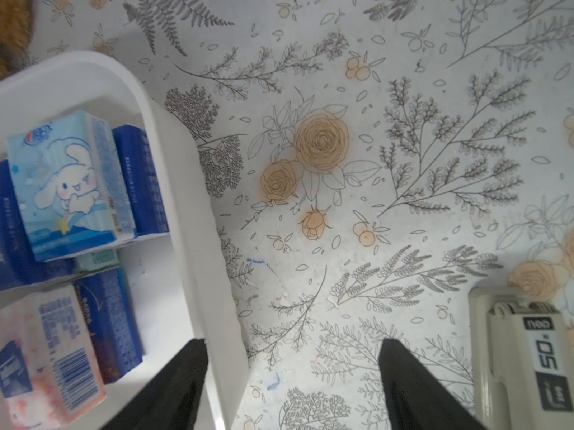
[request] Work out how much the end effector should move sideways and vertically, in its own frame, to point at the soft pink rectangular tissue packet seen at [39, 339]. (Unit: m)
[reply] Left 0.146 metres and down 0.034 metres.
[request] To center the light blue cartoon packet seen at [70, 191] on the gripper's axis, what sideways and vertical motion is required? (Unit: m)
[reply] Left 0.124 metres and up 0.039 metres.
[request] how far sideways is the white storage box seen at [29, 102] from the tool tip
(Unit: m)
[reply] Left 0.158 metres.
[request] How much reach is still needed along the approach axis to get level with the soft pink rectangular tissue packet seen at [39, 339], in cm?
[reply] 3.0 centimetres.
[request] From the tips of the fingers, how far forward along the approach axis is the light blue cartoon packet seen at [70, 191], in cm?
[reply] 6.0 centimetres.
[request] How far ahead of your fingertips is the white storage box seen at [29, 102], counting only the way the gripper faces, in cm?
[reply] 9.1 centimetres.
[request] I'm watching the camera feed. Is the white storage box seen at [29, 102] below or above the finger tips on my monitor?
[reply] Above.
